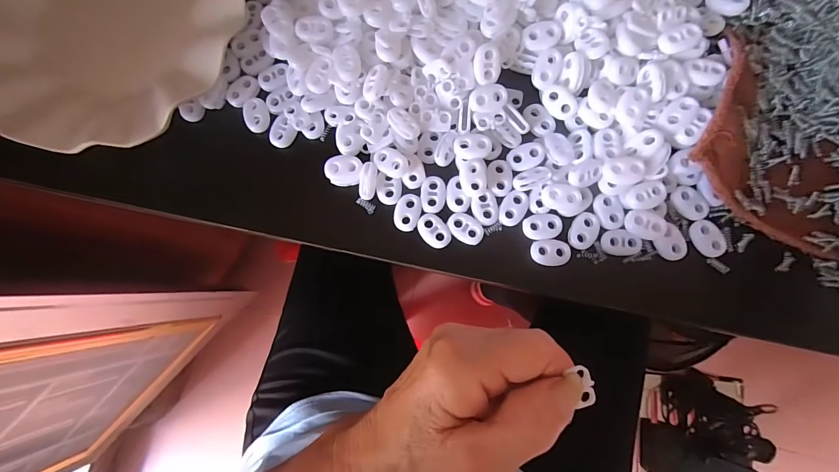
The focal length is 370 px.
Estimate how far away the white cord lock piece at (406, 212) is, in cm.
21.9
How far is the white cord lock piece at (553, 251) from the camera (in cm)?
21.3
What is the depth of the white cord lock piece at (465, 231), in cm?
21.7
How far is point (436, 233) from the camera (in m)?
0.215
